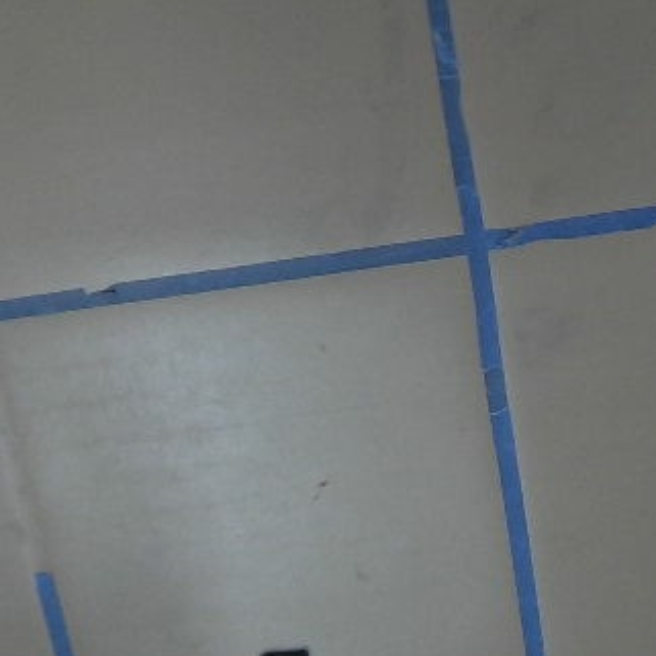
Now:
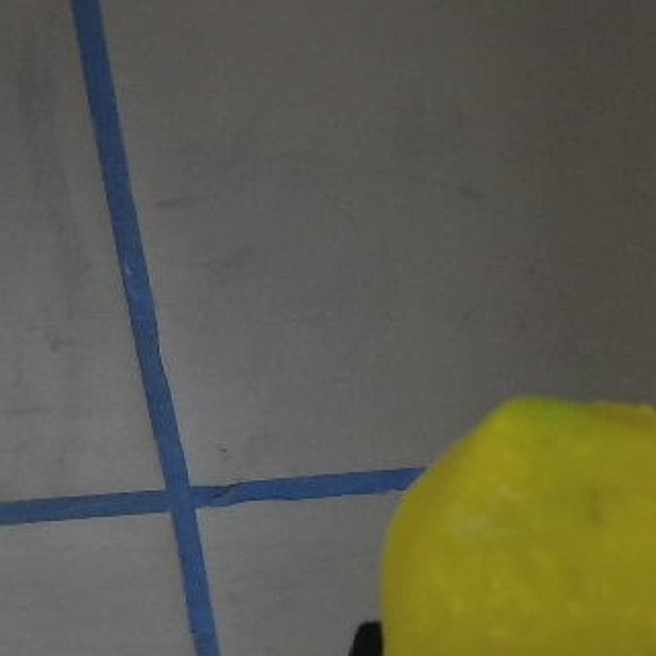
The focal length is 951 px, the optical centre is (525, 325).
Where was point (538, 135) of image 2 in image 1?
out of view
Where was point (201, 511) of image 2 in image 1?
[493, 253]
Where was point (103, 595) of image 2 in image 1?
[408, 336]
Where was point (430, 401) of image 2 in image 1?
out of view
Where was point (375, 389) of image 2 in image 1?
[643, 131]
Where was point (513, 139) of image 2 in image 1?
out of view
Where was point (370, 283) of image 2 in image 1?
[640, 33]
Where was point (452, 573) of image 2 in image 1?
out of view
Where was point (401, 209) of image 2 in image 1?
out of view
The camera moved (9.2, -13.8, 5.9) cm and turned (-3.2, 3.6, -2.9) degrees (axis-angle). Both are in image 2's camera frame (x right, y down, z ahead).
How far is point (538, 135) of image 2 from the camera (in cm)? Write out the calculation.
Same point in image 1: out of view, so can't triangulate
Depth by eye ~ 35.5 cm
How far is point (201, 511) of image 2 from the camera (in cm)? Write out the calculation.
Same point in image 1: (493, 253)
Lens distortion: small
Corrected for the turn = (493, 253) rotated by (3.2, -3.6, 2.9) degrees = (438, 196)
Shift in y = 196 - 511 = -315 px
Pixels from centre = 196 - 325 = -129 px
Depth = (focal length * move down - pixels from centre * move ahead) / shift = (951 * (-13.8) - (-129) * 5.9) / (-315) = (-13123.8 - (-761.1)) / (-315) = -12362.7 / (-315) = 39.2 cm
